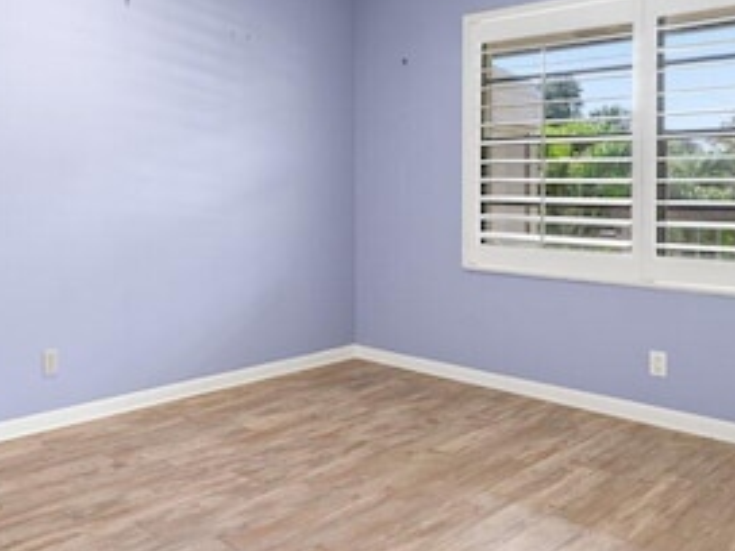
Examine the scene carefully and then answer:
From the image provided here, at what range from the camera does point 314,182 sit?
199 inches

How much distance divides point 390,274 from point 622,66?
1912 millimetres

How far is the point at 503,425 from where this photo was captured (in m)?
4.10

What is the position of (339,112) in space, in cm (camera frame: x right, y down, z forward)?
(-22, -114, 518)

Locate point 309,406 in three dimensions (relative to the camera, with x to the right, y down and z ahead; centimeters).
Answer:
(-35, 70, 425)

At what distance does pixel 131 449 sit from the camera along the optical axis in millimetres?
3418

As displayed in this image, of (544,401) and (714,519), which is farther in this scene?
(544,401)

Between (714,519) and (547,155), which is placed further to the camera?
(547,155)

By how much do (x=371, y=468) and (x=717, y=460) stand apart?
5.03 ft

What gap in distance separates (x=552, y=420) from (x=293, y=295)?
5.54ft

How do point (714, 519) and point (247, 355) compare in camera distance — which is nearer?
point (714, 519)

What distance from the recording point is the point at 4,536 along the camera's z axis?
2537 millimetres

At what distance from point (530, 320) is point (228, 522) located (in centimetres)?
240

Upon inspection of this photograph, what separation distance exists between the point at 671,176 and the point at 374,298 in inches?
79.7

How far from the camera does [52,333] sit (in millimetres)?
3559

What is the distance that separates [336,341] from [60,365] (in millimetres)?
2137

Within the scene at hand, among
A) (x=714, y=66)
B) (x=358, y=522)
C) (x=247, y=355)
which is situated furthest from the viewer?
(x=247, y=355)

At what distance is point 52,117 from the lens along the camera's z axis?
11.3 feet

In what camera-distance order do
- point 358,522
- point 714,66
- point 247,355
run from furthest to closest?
1. point 247,355
2. point 714,66
3. point 358,522

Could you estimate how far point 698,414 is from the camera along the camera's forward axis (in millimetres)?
4125

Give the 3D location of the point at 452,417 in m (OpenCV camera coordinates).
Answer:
(0.40, 0.71, 4.19)

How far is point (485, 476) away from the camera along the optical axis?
341 cm

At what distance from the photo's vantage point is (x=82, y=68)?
354cm
